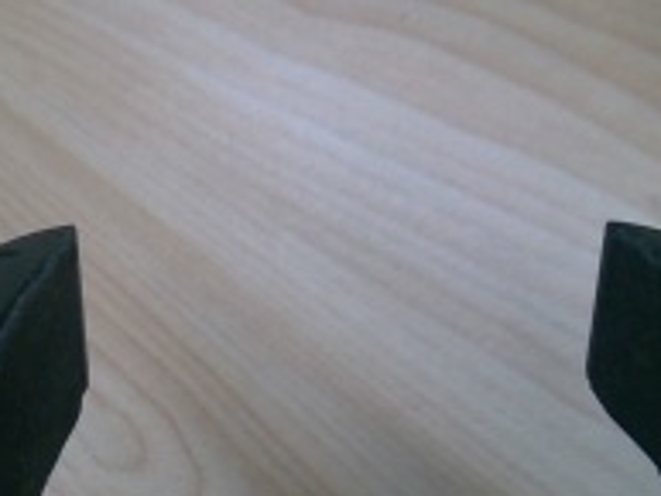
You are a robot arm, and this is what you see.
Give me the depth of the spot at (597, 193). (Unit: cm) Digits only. 16.2
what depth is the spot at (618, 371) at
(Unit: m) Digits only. 0.097
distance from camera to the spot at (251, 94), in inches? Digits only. 7.2
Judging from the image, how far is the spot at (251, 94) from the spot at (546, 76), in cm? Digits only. 7.0
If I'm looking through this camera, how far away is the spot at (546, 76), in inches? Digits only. 7.0
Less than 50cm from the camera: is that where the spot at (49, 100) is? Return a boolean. true
